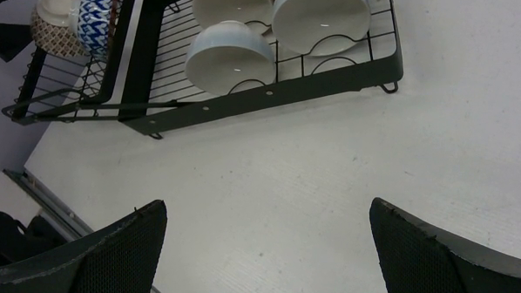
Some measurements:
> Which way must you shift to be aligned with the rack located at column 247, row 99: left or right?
left
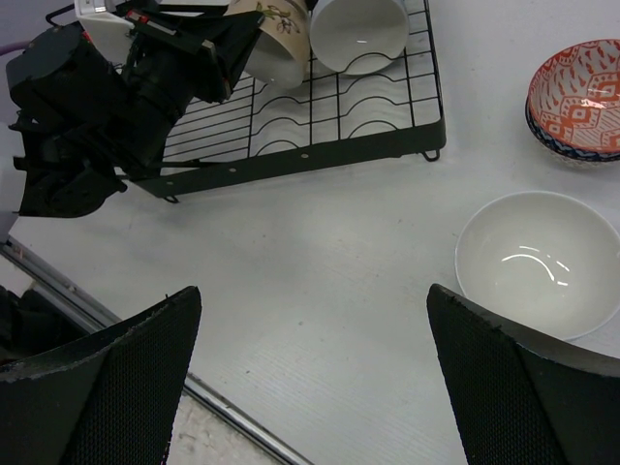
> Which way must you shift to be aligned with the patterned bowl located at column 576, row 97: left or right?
right
